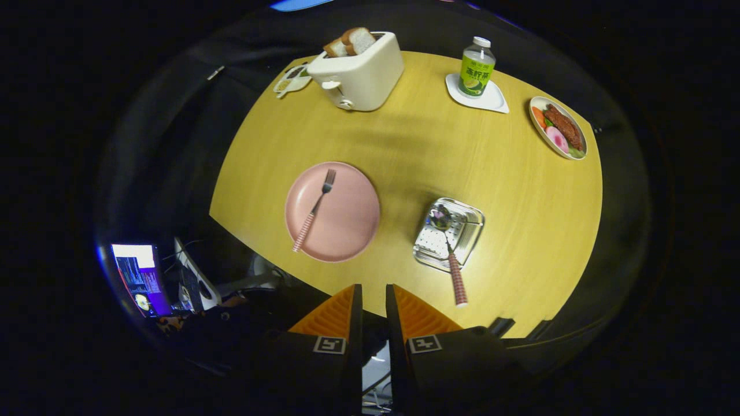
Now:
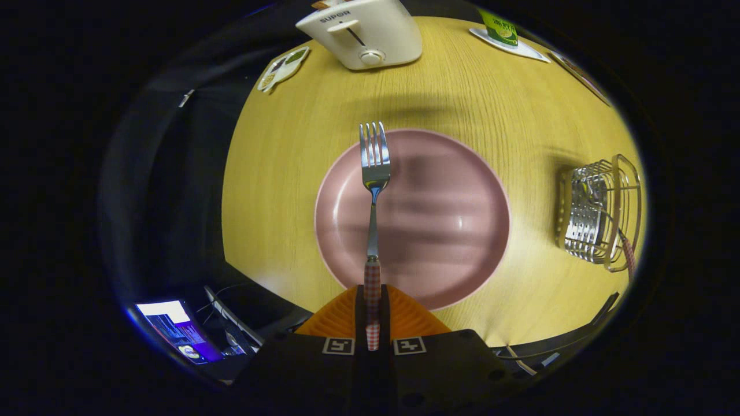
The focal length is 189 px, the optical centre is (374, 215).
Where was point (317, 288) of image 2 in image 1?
[272, 240]
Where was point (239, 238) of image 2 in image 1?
[228, 199]
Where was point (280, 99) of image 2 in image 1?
[286, 106]
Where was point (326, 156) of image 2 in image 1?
[302, 160]
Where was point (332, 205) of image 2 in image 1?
[295, 190]
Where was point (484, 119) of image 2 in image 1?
[396, 160]
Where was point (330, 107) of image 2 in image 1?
[315, 128]
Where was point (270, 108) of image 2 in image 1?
[279, 110]
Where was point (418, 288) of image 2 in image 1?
[327, 247]
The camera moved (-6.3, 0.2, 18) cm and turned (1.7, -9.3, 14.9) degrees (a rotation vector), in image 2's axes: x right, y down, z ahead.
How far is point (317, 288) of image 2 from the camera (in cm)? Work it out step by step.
Match in image 1: (272, 240)
Lens distortion: too large to triangulate
Depth ≈ 28.1 cm
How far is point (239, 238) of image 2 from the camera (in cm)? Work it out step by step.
Match in image 1: (228, 199)
Lens distortion: too large to triangulate
Depth ≈ 37.6 cm
